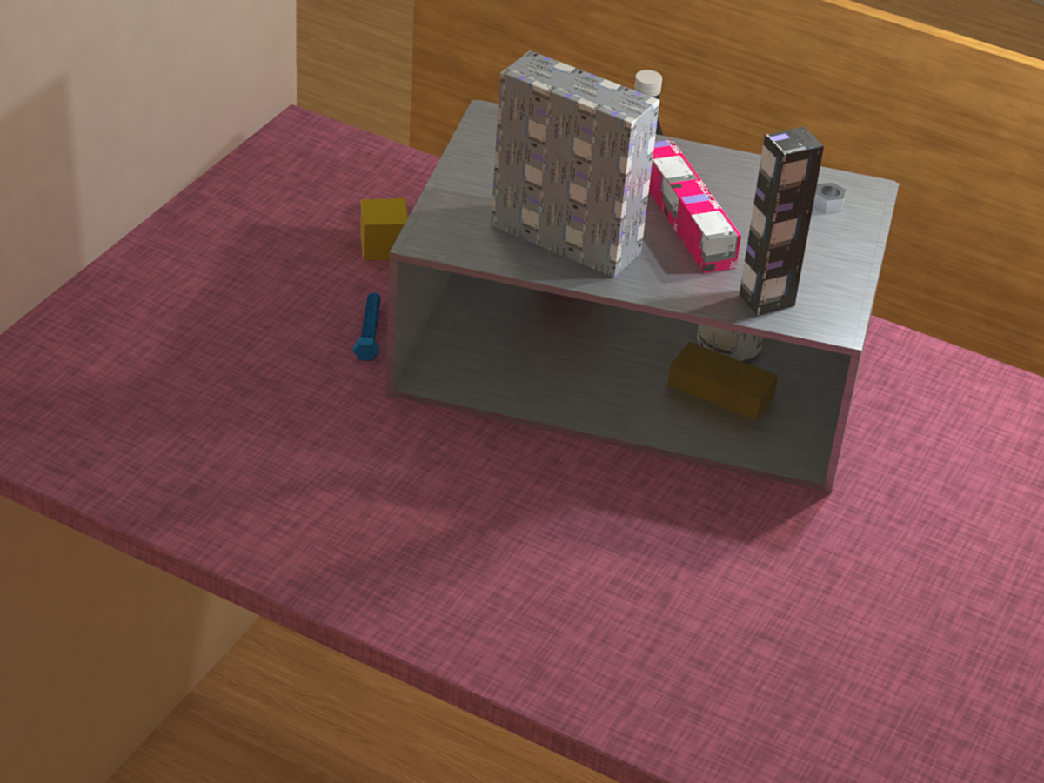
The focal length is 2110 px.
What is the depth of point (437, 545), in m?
2.124
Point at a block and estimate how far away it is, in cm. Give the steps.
Position in the image: (722, 380)
Endpoints: (672, 361), (771, 399)
Size in pixels = sqrt((771 - 672)^2 + (399 - 361)^2) = 106 px
Physical size: about 11.6 cm
Depth = focal length * physical size / size in pixels = 2110 * 11.6 / 106 = 230.9 cm
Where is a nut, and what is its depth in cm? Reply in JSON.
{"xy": [829, 197], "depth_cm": 227.5}
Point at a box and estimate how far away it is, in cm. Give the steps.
Position in the image: (780, 219)
Endpoints: (752, 216), (809, 225)
Size in pixels = sqrt((809 - 752)^2 + (225 - 216)^2) = 58 px
Physical size: about 5.7 cm
Depth = focal length * physical size / size in pixels = 2110 * 5.7 / 58 = 207.4 cm
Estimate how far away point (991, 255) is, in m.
2.751
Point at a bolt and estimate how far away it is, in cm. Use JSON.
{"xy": [369, 329], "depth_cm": 235.6}
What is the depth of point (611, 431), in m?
2.264
